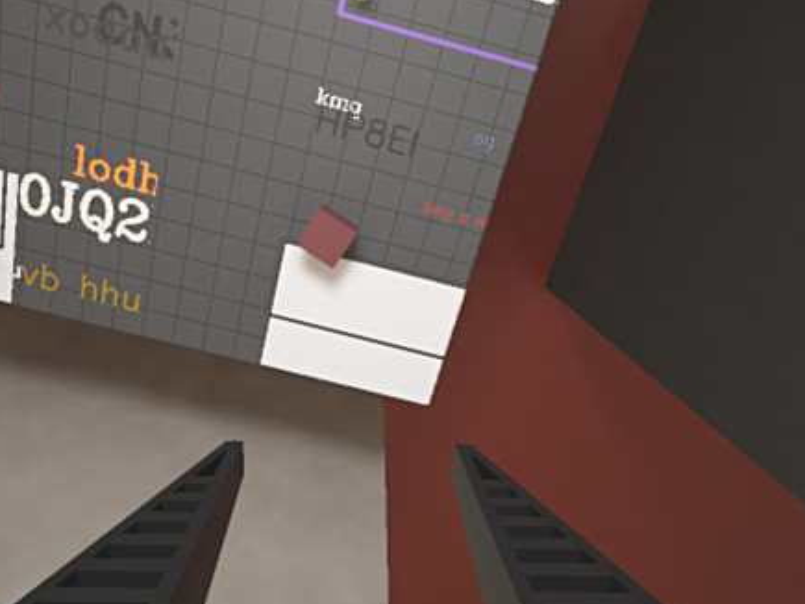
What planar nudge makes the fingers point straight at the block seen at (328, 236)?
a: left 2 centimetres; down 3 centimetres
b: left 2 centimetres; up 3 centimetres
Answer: b
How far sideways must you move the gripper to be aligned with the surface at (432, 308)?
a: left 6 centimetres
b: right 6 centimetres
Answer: b
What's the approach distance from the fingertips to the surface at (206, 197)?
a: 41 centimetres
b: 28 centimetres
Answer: b
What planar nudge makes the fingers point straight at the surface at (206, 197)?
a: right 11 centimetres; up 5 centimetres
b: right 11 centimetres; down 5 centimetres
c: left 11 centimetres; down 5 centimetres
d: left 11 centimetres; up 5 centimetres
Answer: d
